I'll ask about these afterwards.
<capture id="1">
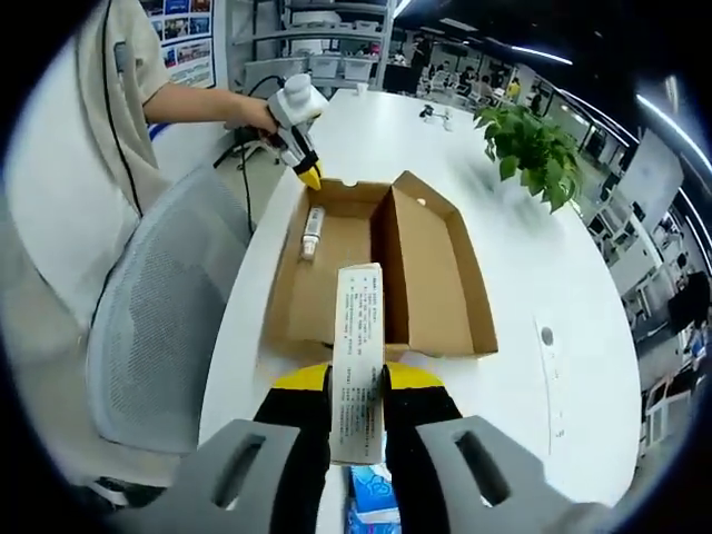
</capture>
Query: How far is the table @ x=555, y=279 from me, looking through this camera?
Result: 17.1 inches.
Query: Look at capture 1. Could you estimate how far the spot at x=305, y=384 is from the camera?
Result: 3.5 inches.
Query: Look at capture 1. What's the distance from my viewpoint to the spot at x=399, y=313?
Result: 11.0 inches.
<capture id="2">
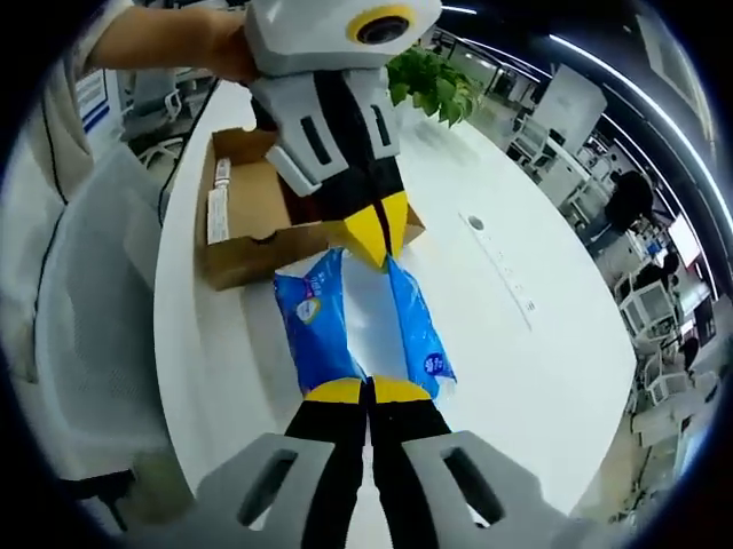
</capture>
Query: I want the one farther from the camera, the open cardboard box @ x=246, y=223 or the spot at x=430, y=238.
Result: The spot at x=430, y=238.
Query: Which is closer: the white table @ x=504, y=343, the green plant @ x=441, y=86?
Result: The white table.
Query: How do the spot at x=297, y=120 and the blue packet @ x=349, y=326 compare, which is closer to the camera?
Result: The spot at x=297, y=120.
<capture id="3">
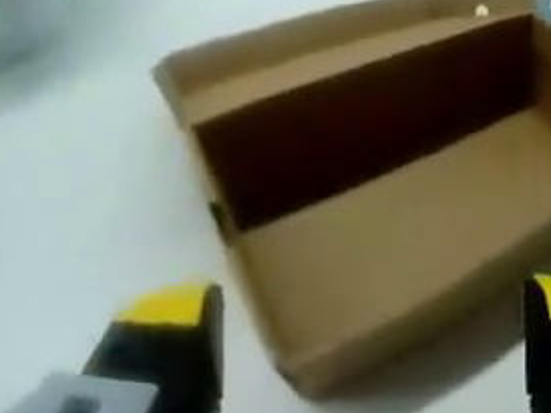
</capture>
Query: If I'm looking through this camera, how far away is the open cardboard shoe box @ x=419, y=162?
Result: 12.4 inches.
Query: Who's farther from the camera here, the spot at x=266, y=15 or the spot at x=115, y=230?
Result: The spot at x=266, y=15.
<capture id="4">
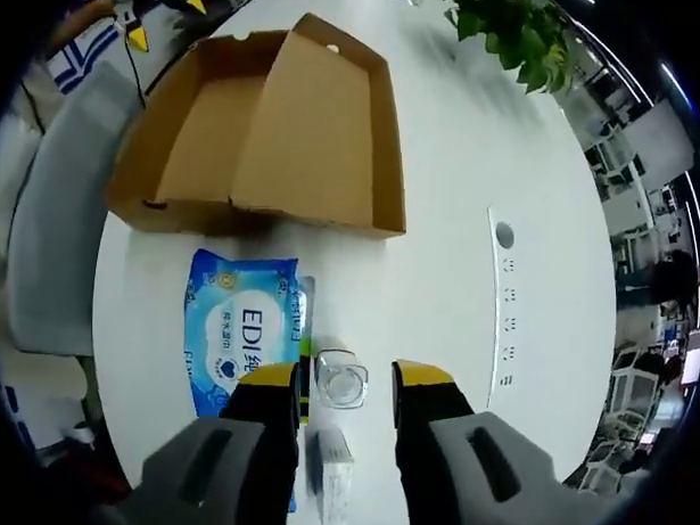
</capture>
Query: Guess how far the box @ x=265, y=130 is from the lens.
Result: 7.2 inches.
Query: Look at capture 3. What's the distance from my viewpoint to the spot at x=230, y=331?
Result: 10.5 inches.
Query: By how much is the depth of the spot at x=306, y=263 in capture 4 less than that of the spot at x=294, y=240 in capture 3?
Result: 1.9 inches.
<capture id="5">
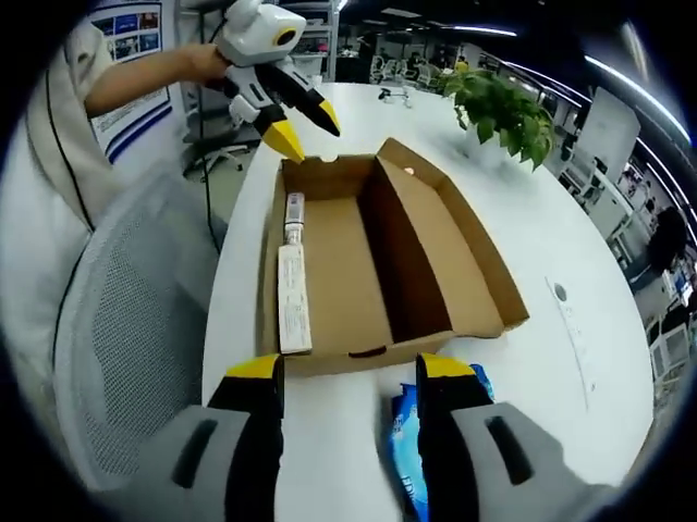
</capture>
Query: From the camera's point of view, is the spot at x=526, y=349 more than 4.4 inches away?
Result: Yes.
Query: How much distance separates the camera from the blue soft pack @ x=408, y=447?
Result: 5.9 inches.
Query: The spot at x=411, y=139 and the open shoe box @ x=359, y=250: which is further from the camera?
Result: The spot at x=411, y=139.
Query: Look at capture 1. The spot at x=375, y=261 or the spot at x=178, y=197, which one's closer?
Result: The spot at x=178, y=197.
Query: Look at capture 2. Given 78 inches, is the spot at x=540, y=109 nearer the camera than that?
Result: No.
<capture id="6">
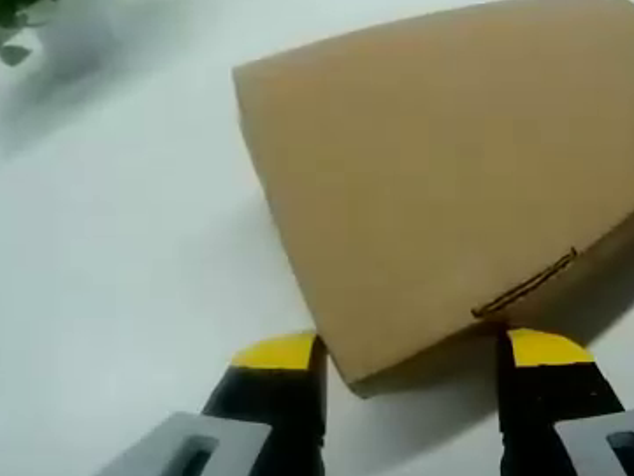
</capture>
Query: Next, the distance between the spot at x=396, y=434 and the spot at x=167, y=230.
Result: 7.4 inches.
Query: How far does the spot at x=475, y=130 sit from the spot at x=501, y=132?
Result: 0.4 inches.
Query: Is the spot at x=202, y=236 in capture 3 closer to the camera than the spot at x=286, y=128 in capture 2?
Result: No.
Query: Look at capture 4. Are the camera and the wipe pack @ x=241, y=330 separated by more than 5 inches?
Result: Yes.
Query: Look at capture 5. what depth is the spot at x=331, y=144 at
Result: 21.7 inches.
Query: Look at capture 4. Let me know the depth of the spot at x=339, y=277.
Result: 9.9 inches.
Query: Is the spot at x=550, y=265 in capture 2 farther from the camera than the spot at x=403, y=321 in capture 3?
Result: Yes.
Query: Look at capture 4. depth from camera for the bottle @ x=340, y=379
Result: 4.7 inches.
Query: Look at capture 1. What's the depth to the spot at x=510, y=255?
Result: 18.2 inches.
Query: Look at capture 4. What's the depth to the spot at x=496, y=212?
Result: 12.1 inches.
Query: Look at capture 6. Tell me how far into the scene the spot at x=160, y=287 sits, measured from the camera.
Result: 8.8 inches.
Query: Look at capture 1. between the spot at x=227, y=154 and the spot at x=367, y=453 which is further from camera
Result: The spot at x=227, y=154.
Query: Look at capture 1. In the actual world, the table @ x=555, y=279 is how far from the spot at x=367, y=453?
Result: 24.0 inches.
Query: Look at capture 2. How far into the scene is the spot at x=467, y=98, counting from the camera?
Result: 22.4 inches.
